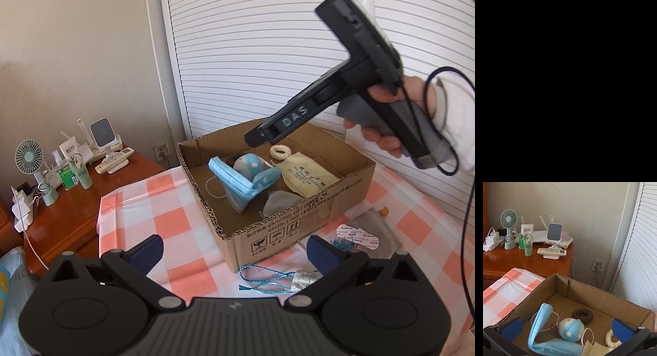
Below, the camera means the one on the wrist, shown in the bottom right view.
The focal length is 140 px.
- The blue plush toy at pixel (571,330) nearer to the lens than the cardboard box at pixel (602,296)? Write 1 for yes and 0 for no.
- 1
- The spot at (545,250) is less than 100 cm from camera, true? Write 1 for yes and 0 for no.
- 1
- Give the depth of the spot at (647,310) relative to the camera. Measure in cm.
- Around 26.4 cm.
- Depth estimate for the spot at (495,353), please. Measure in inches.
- Its depth is about 2.0 in.
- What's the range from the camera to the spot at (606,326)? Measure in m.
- Roughly 0.293 m.
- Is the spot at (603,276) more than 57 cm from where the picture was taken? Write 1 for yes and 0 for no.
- 1
